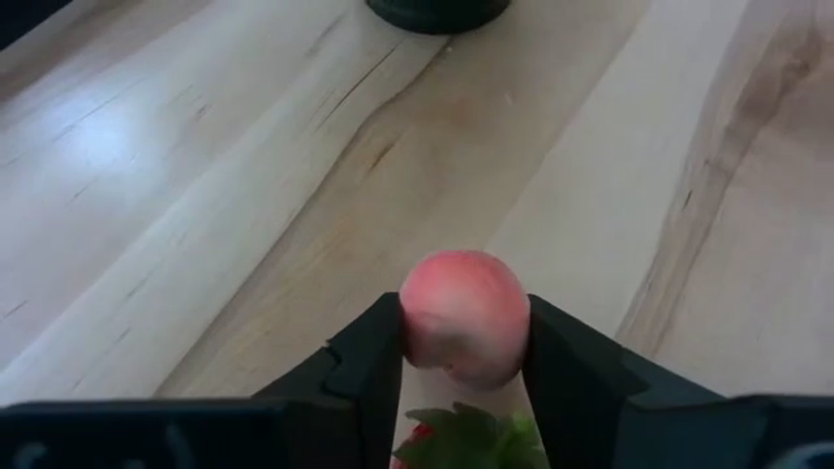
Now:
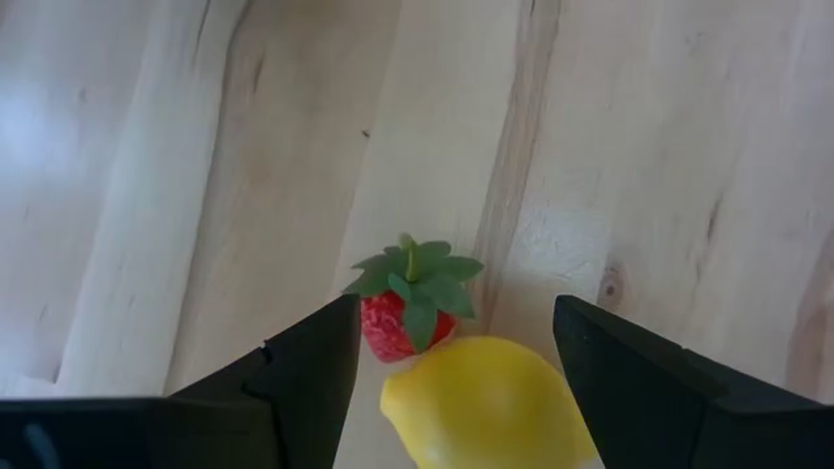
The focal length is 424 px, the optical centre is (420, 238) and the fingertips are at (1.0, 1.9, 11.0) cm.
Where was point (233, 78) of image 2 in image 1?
[354, 153]
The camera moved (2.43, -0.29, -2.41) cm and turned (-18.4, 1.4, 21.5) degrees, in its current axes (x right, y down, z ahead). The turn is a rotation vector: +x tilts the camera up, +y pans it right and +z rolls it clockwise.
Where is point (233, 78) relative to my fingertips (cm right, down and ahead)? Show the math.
Match in image 1: (354, 153)
Lens distortion: small
Without the rotation = (354, 153) rotated by (18.4, -1.4, -21.5) degrees = (278, 37)
Parallax in x = 278 - 233 = 45 px
Pixels from centre = 278 - 420 = -142 px
Depth = (focal length · move right - pixels from centre · move ahead) / parallax = (424 · 2.43 - (-142) · (-2.41)) / 45 = (1030.32 - 342.22) / 45 = 688.1 / 45 = 15.3 cm
Right of the camera = (x - centre x) · depth / focal length = (233 - 420) · 15.3 / 424 = -6.7 cm
Down from the camera = (y - centre y) · depth / focal length = (78 - 238) · 15.3 / 424 = -5.8 cm
From the fingertips = (right, down, depth) - fingertips = (-6.7, -5.8, 15.3) - (1.0, 1.9, 11.0) = (-7.7, -7.7, 4.3) cm
Would closing now pinch that exact spot? no
